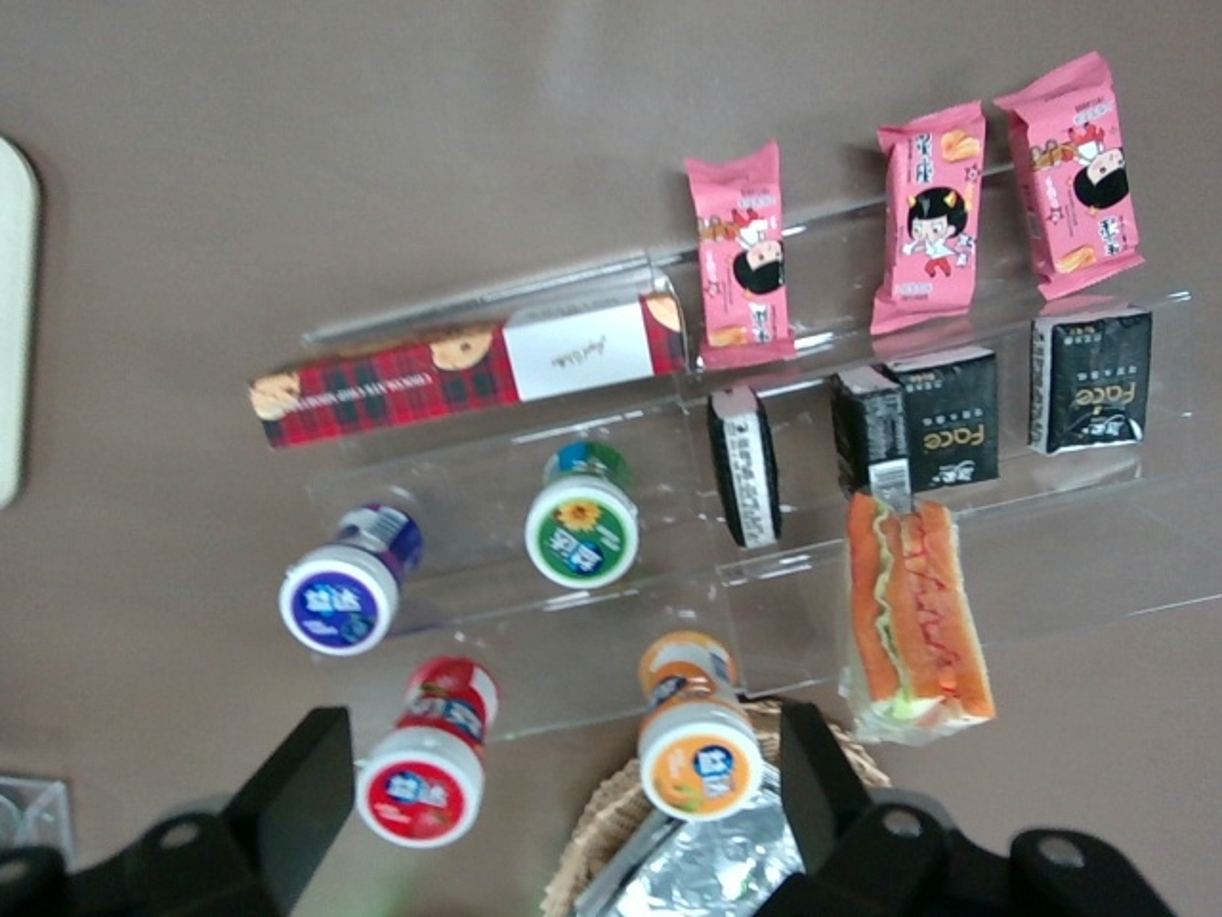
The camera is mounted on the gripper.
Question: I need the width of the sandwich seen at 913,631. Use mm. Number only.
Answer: 49

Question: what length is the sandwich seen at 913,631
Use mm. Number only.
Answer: 99

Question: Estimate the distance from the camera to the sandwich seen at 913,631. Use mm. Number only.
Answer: 310

